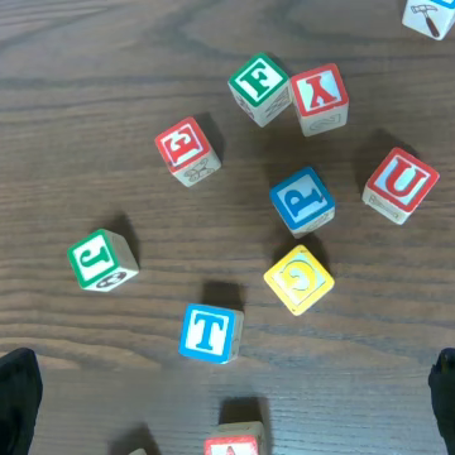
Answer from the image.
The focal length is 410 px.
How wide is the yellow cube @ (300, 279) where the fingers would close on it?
Approximately 1.2in
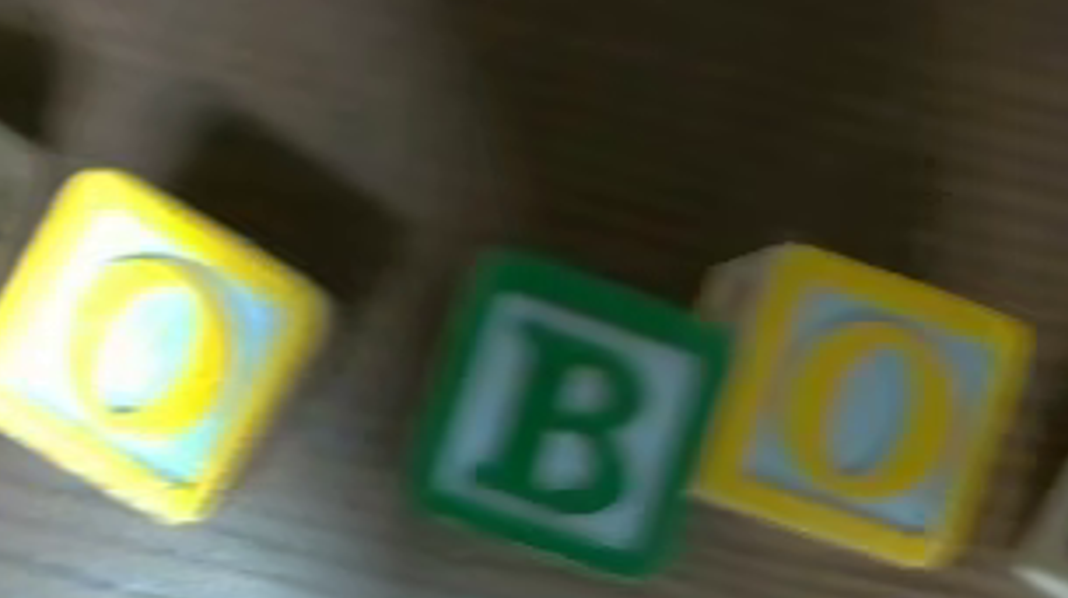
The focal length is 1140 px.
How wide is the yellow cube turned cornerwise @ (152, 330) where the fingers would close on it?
Approximately 1.2in
